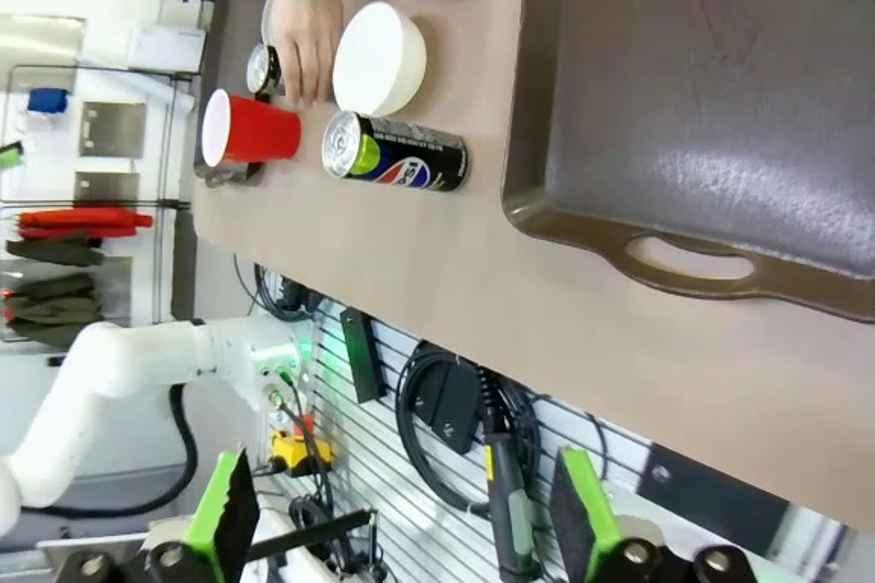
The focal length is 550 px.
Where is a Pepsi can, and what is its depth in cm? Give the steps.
Position in the image: (397, 154)
Edges: (391, 184), (399, 124)
Size in the image = √((399 − 391)² + (184 − 124)²) = 61 px
True size ≈ 4.8 cm
Depth = focal length × true size ÷ size in the image = 550 × 4.8 ÷ 61 = 43.3 cm
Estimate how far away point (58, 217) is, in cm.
334.1
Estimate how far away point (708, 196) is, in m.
0.289
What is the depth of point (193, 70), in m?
3.686
